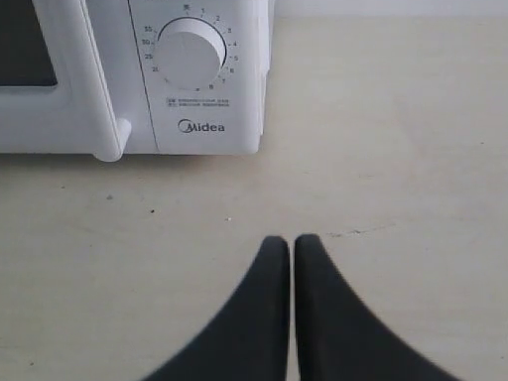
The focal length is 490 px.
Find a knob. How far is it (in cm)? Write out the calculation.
Pixel: (191, 53)
Opposite edges: (176, 86), (203, 21)
Apparent span = sqrt((203 - 176)^2 + (86 - 21)^2) = 70 px
Actual span ≈ 5.0 cm
Distance from the camera = focal length * actual span / apparent span = 490 * 5.0 / 70 = 35.0 cm
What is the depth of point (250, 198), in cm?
37.9
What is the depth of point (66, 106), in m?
0.34
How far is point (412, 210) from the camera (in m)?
0.37
